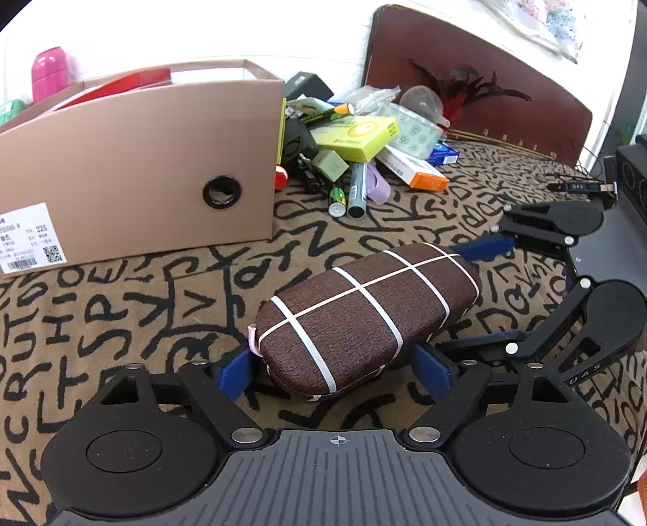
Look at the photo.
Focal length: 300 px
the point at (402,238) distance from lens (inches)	10.4
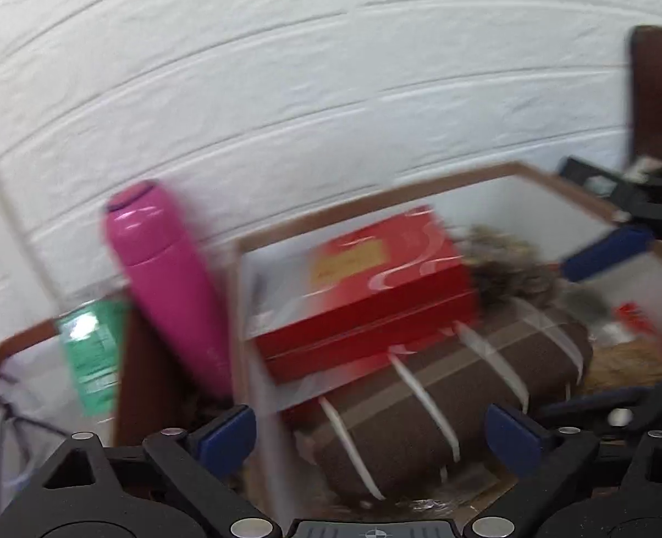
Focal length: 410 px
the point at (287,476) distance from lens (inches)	7.5
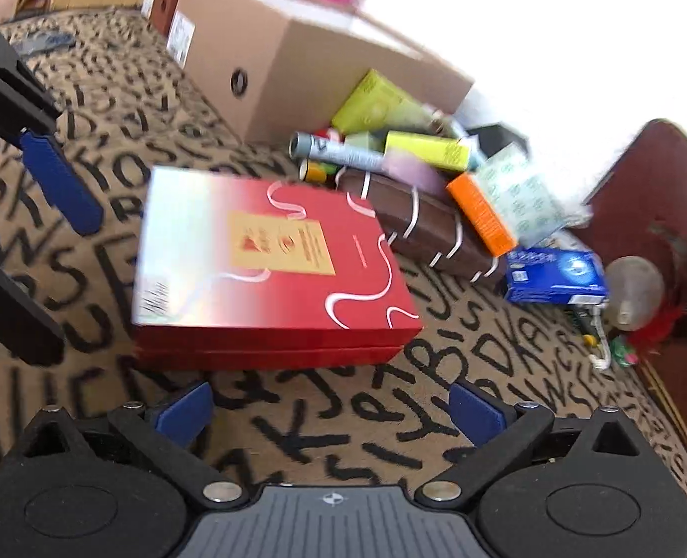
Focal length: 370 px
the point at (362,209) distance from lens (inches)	9.2
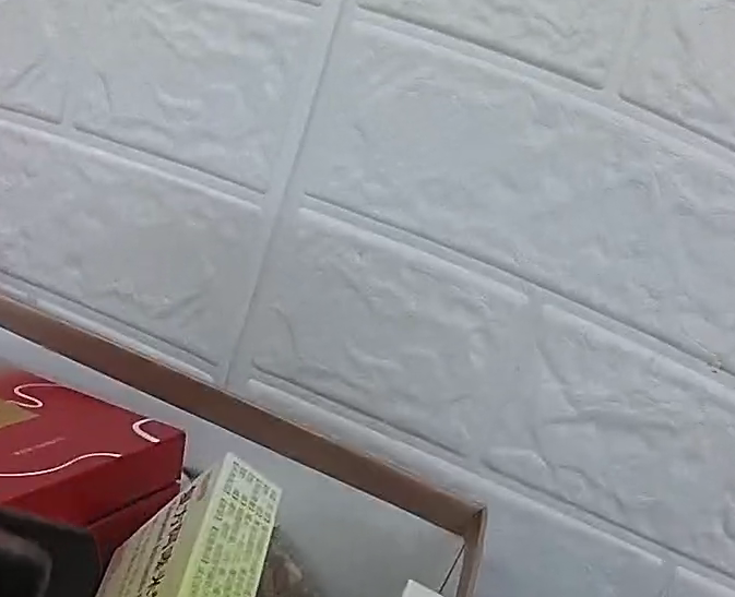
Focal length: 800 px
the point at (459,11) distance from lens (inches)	11.4
